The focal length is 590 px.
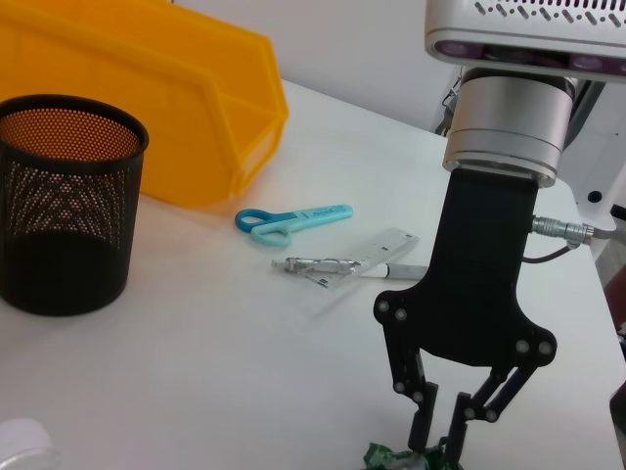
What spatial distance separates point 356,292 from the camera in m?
0.454

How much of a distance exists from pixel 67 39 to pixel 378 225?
295 mm

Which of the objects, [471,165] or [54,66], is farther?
[54,66]

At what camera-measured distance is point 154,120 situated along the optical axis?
437mm

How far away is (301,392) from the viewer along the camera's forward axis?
1.165 ft

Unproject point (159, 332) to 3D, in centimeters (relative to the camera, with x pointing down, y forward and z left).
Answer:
(5.8, 36.4, 8.9)

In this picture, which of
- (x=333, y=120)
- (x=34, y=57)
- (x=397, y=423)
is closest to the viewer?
(x=397, y=423)

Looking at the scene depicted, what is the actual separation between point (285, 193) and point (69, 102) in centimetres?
23.0

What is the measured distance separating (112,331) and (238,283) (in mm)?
98

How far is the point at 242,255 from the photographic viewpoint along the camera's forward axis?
452mm

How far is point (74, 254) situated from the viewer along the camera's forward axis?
333mm

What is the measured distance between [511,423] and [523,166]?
0.624ft

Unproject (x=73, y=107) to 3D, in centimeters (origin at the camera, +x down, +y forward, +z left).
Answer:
(-7.8, 36.1, 14.0)

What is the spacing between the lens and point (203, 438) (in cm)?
31.1

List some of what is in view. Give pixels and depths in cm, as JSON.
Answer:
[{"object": "pale wall", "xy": [372, 48], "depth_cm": 80.8}]

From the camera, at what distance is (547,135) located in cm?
27.1

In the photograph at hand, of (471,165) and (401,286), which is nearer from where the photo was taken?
(471,165)

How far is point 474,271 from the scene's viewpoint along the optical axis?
0.283 m
